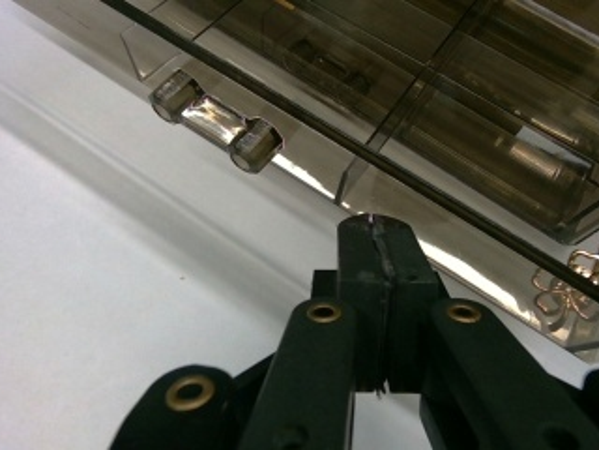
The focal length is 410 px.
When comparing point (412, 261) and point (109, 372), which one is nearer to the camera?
point (412, 261)

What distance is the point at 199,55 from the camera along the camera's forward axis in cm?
9.8

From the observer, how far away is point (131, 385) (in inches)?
4.69

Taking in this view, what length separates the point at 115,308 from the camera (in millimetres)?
129

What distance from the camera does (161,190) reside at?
0.149 metres

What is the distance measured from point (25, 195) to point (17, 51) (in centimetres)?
7.0

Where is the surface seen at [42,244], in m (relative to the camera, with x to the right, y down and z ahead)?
(-0.081, 0.006, 0.136)

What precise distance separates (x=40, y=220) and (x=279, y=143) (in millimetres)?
90

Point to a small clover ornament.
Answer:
(566, 285)

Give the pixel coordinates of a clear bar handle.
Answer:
[212,120]

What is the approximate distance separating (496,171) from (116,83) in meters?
0.160

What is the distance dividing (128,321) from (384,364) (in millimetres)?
83

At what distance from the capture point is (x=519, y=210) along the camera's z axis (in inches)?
6.15

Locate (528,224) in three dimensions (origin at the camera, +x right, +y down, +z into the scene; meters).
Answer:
(0.092, 0.000, 0.155)

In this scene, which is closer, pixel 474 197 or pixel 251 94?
pixel 251 94

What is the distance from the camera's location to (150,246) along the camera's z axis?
0.139 metres

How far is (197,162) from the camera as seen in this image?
15.6 centimetres

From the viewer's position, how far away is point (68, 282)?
0.131m

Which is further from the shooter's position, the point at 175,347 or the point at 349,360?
the point at 175,347
